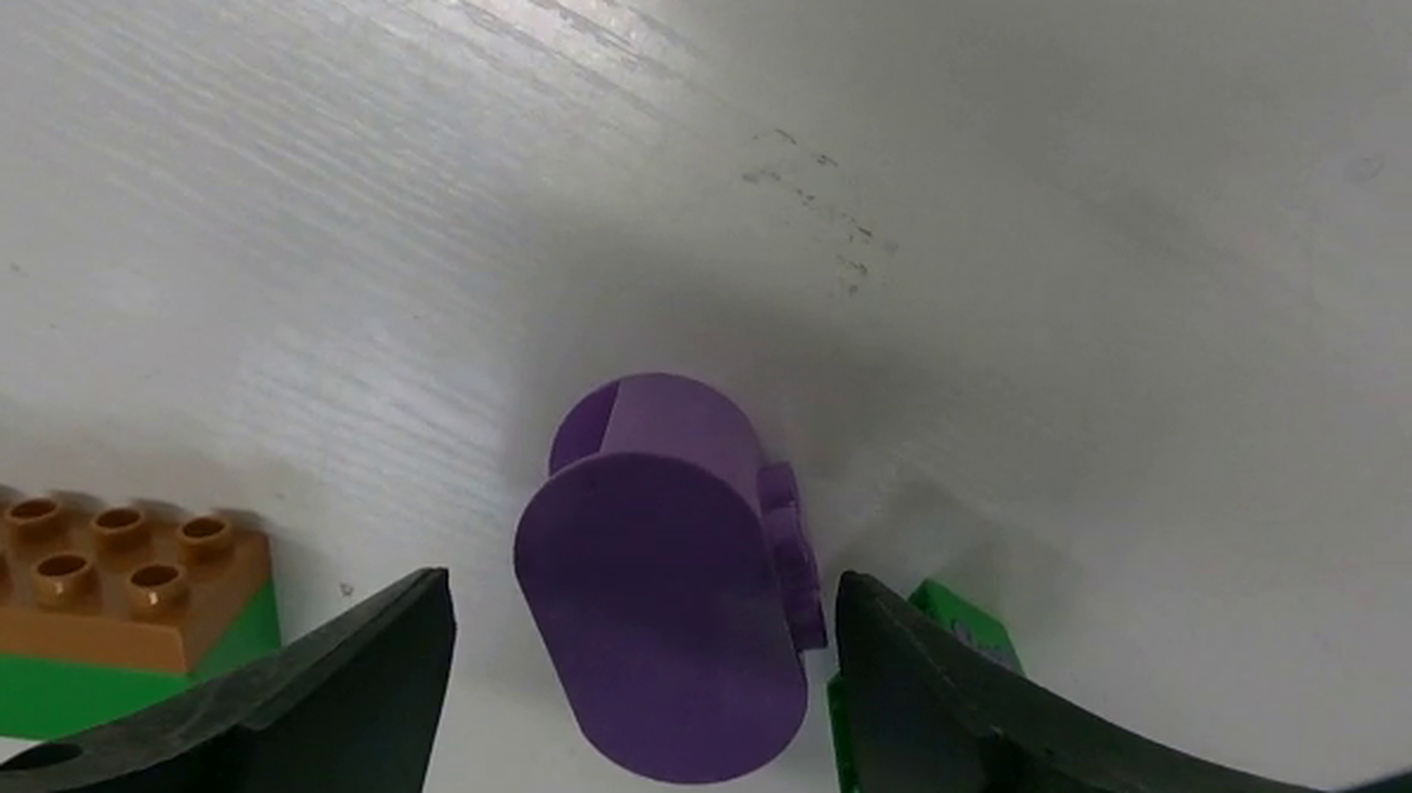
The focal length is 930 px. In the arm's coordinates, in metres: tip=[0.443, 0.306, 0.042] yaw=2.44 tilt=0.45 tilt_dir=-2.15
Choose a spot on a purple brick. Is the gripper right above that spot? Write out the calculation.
Purple brick: pixel (662, 581)
Spot straight below the gripper: (640, 591)
Gap right in the picture: about 0.005 m
Gap up in the picture: about 0.010 m
Picture right, in the arm's axes = (cos(yaw), sin(yaw)) = (cos(2.44), sin(2.44)) = (-0.764, 0.645)
Picture up, in the arm's axes = (-sin(yaw), cos(yaw)) = (-0.645, -0.764)
Move = gap right * picture right + gap up * picture up = 0.005 * (-0.764, 0.645) + 0.010 * (-0.645, -0.764) = (-0.010, -0.004) m
Goal = tip + move = (0.443, 0.306) + (-0.010, -0.004) = (0.433, 0.302) m
Length of the move = sqrt((-0.010)^2 + (-0.004)^2) = 0.011 m
Lined up (within 0.02 m)? 0.011 < 0.02, so yes
